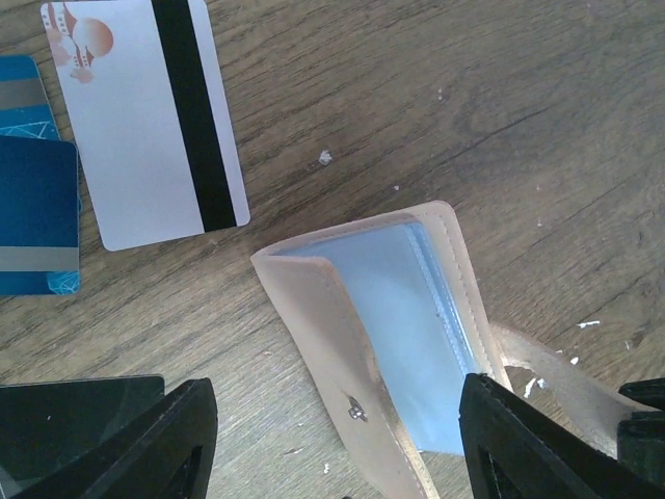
the surface at 631,440 distance from lens: 9 centimetres
camera-nearest of the surface at 135,208 and the surface at 347,448: The surface at 135,208
depth at the surface at 27,385: 14 centimetres
est. distance the surface at 27,385 to the surface at 631,440: 18 centimetres
the surface at 134,167 to the surface at 539,277 straight line: 20 centimetres
camera depth of the surface at 539,277: 21 centimetres
